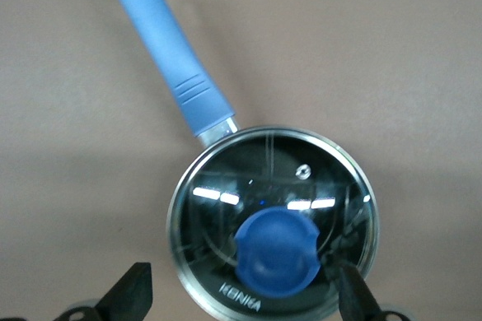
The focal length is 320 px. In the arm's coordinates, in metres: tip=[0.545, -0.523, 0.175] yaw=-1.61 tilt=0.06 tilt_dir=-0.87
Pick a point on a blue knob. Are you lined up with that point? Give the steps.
Blue knob: at (275, 250)
Spot straight below the gripper: (247, 253)
Gap right in the image ≈ 0.018 m
Gap up in the image ≈ 0.001 m
Image right, in the arm's axes = (cos(yaw), sin(yaw)) = (cos(-1.61), sin(-1.61)) = (-0.039, -0.999)
Image up, in the arm's axes = (-sin(yaw), cos(yaw)) = (0.999, -0.039)
Move = gap right · image right + gap up · image up = 0.018 · (-0.039, -0.999) + 0.001 · (0.999, -0.039) = (0.000, -0.018) m
Goal = tip + move = (0.545, -0.523) + (0.000, -0.018) = (0.545, -0.541) m
Length of the move = √(0.000² + (-0.018)²) = 0.018 m
Lined up (within 0.02 m)? 0.018 < 0.02, so yes
